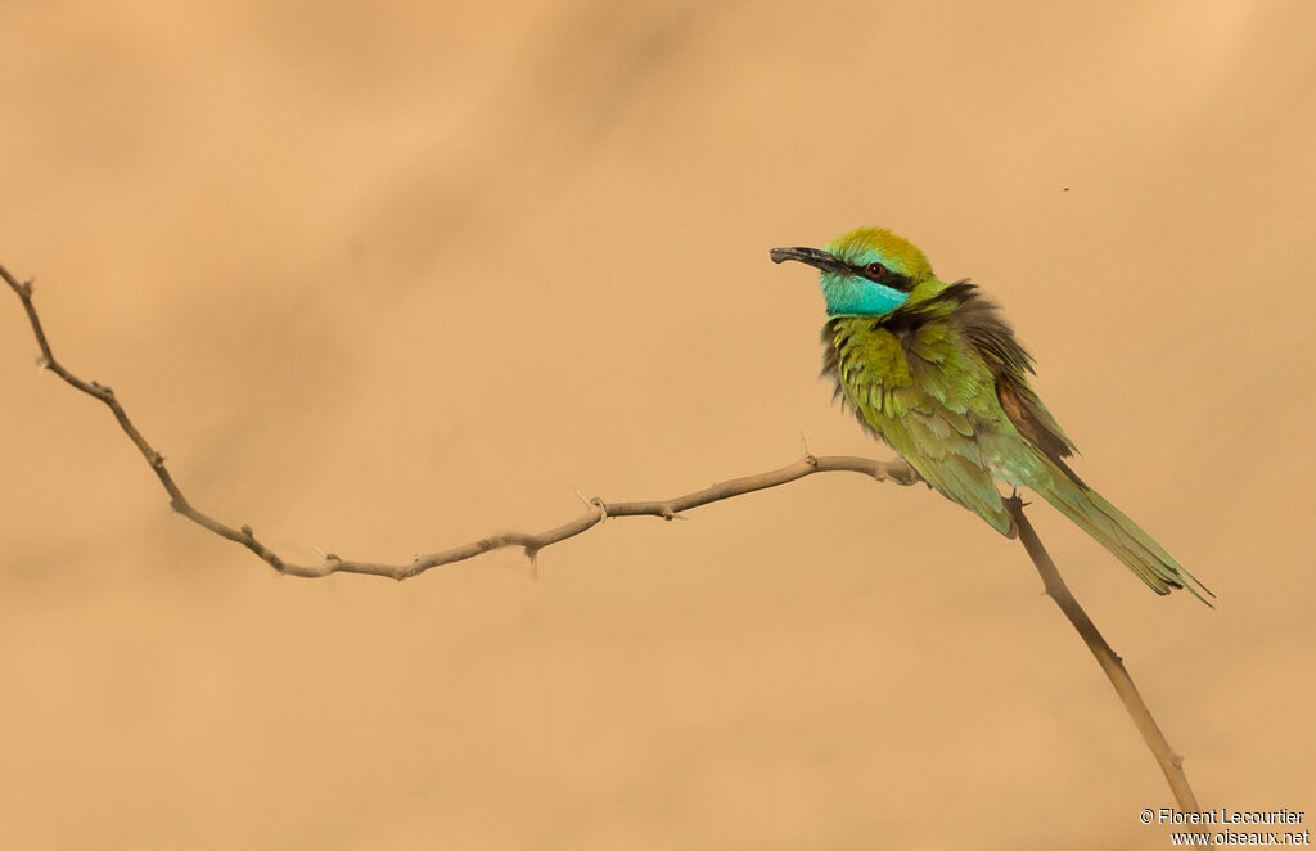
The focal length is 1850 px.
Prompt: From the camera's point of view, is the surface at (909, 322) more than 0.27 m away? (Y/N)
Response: Y

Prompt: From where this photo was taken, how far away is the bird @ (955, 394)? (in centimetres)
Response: roughly 53.6 cm

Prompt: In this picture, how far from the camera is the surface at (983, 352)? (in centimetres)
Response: roughly 54.2 cm

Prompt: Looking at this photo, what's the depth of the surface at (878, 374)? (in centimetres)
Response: roughly 55.6 cm

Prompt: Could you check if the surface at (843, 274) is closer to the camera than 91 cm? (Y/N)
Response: Y

